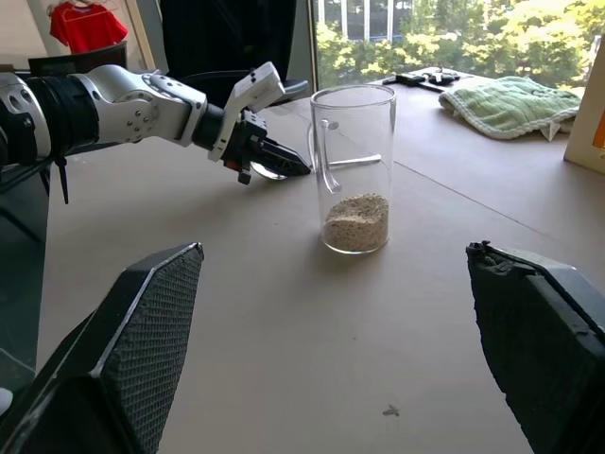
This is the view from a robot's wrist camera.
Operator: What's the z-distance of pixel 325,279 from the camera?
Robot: I'd estimate 299 mm.
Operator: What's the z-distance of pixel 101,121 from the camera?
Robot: I'd estimate 320 mm.
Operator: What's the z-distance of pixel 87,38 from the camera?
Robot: I'd estimate 902 mm.
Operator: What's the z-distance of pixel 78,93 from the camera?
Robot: I'd estimate 308 mm.
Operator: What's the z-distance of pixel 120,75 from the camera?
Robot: I'd estimate 334 mm.
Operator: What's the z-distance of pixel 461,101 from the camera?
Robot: I'd estimate 532 mm.
